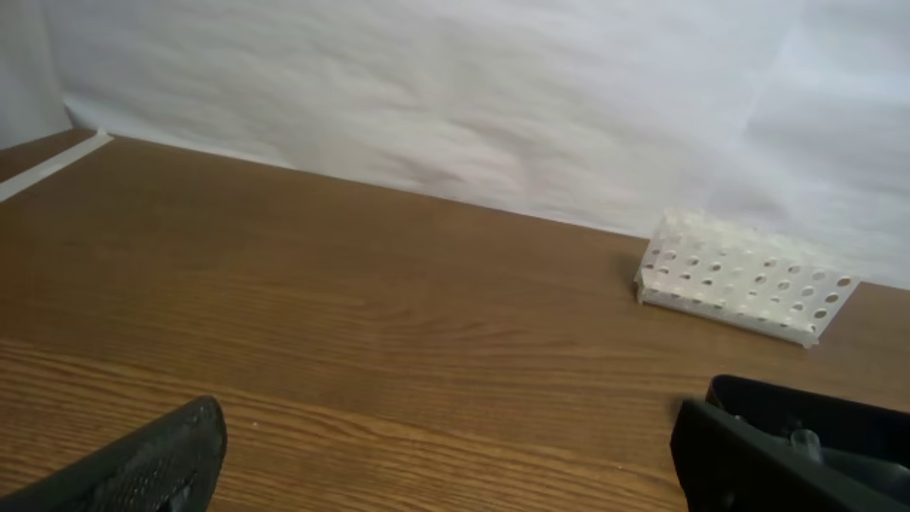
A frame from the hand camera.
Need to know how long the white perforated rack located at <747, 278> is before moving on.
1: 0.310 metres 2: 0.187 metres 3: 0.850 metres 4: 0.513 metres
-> 2
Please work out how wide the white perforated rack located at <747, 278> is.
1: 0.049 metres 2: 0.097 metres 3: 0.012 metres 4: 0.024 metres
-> 2
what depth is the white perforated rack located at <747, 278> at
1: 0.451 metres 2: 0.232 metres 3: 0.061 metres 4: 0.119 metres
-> 1
